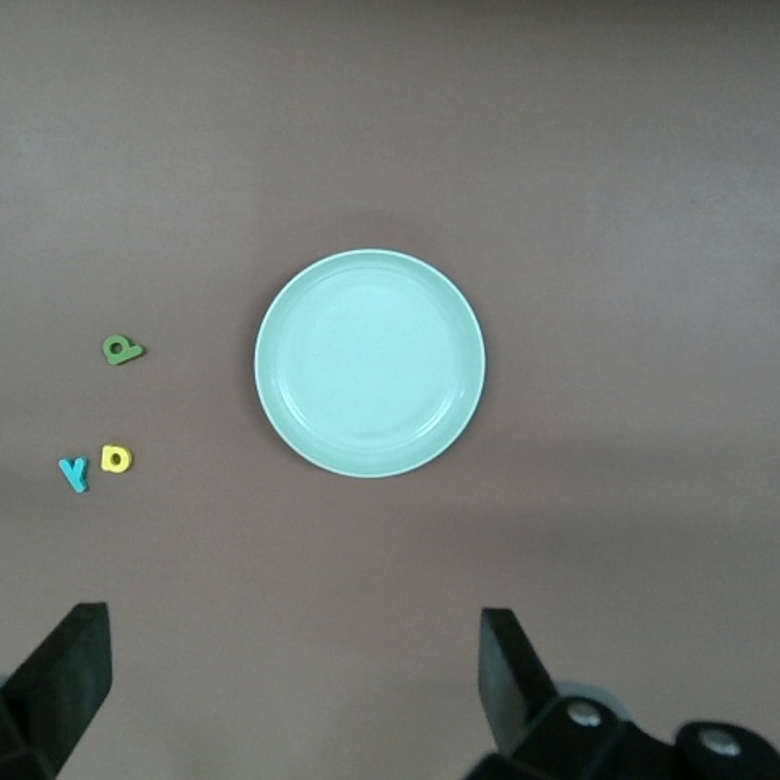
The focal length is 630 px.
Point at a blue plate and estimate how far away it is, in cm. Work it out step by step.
Location: (368, 348)
Endpoints: (255, 363), (485, 363)
Size in the image = 485 - 255 = 230 px
Real size ~ 19.7 cm
Distance from the camera = focal length * real size / size in the image = 630 * 19.7 / 230 = 54.0 cm
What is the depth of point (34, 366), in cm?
56.9
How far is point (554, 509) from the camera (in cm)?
58.4
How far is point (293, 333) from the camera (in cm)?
55.1
